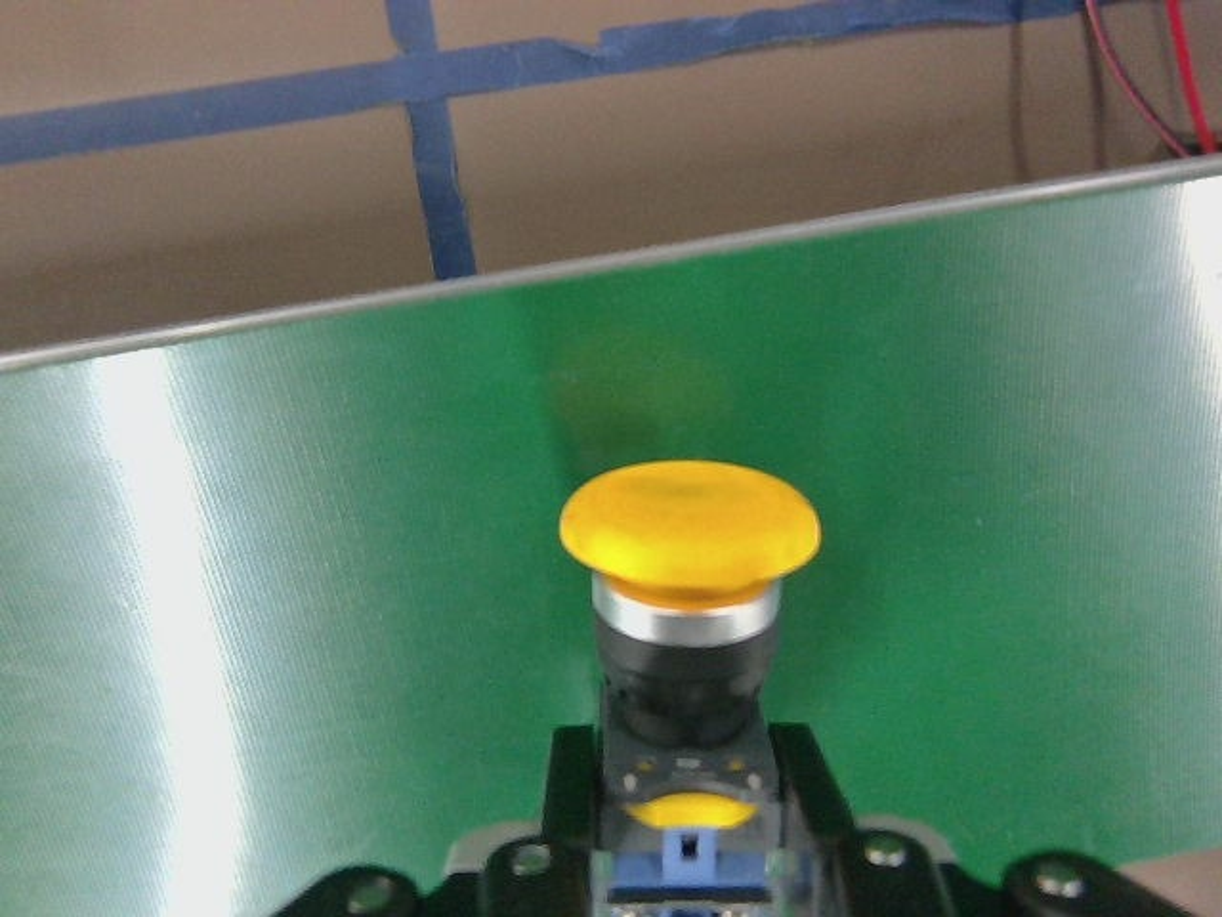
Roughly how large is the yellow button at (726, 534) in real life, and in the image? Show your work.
Real size ≈ 4.2 cm
Endpoints: (562, 534), (818, 534)
Size in the image = 818 − 562 = 256 px
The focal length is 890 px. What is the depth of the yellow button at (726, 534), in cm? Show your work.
Distance from the camera = focal length × real size ÷ size in the image = 890 × 4.2 ÷ 256 = 14.6 cm
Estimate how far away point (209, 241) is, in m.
0.211
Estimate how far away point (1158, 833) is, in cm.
19.8
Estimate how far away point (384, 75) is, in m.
0.204
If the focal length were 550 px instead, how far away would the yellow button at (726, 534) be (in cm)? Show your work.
Distance from the camera = focal length × real size ÷ size in the image = 550 × 4.2 ÷ 256 = 9.0 cm
